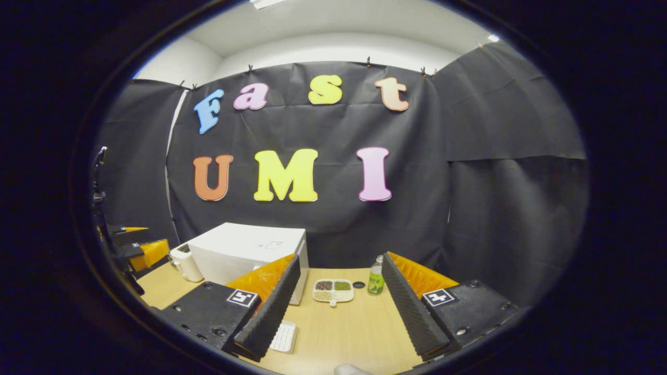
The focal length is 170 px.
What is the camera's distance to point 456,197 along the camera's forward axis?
740 mm

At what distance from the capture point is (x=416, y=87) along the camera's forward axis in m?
0.789

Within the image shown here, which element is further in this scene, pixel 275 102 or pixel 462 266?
pixel 275 102

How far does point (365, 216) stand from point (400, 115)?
0.686 metres

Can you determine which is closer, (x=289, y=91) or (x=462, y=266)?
(x=462, y=266)

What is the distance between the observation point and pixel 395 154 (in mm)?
819

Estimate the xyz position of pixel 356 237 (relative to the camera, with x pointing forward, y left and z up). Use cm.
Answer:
(86.0, -10.7, -28.1)

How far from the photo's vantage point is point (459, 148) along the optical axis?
67.9cm

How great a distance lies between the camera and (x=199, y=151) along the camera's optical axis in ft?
2.514

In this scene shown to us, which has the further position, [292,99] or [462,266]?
[292,99]

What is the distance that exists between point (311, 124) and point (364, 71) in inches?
22.73

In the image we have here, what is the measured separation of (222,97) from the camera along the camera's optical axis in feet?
2.427

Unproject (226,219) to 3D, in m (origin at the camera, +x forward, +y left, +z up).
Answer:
(0.822, 0.650, -0.191)

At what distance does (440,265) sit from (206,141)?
1.717 meters

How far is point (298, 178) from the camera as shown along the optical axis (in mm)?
852

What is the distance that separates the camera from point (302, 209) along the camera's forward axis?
2.801 ft

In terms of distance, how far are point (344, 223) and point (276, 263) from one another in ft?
2.461
